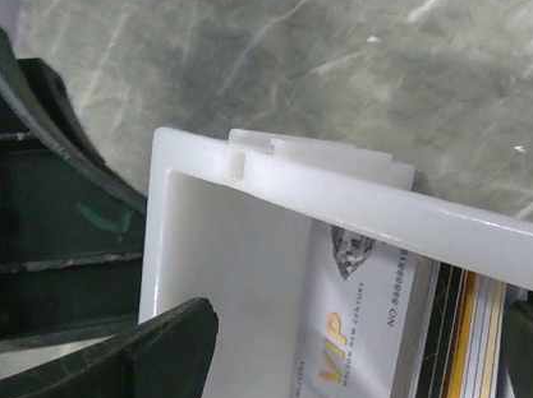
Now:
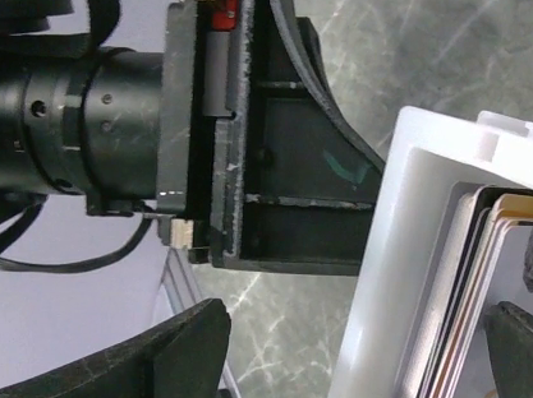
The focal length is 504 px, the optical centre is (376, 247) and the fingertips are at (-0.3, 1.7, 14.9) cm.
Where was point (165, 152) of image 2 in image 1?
out of view
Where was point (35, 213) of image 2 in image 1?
out of view
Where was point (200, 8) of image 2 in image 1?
out of view
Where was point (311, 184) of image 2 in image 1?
[65, 242]
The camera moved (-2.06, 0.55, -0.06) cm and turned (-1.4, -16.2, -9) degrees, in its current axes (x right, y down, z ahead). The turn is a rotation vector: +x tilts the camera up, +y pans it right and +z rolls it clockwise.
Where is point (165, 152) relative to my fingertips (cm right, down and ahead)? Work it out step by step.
Match in image 1: out of view, so can't triangulate
Depth ~ 15.8 cm
Right of the camera = (x - centre x) * depth / focal length = (165 - 376) * 15.8 / 504 = -6.6 cm
Down from the camera = (y - centre y) * depth / focal length = (152 - 247) * 15.8 / 504 = -3.0 cm
Offset = (right, down, depth) - fingertips = (-6.6, -3.0, 15.8) - (-0.3, 1.7, 14.9) = (-6.3, -4.7, 0.9) cm
Between the fingers? no
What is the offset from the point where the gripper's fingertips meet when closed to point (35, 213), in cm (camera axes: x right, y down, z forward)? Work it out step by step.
Match in image 1: out of view, so can't triangulate
Depth ~ 22.1 cm
Right of the camera ~ -15.2 cm
Down from the camera ~ -1.5 cm
Offset = (right, down, depth) - fingertips = (-15.2, -1.5, 22.1) - (-0.3, 1.7, 14.9) = (-14.9, -3.2, 7.2) cm
Between the fingers? no
